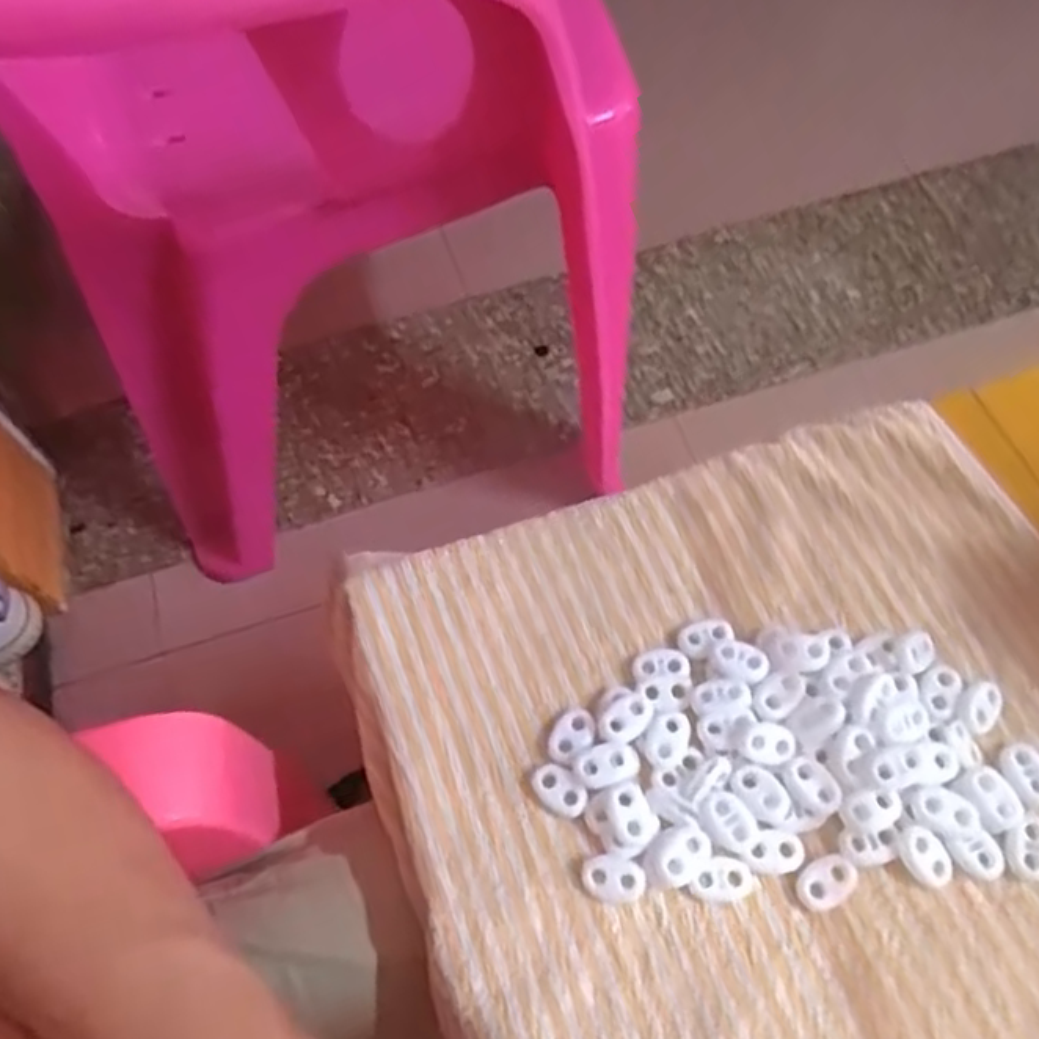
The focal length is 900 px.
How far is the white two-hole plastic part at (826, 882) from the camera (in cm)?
31.9
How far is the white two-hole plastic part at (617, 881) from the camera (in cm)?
32.4
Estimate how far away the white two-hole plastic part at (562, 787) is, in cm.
34.0
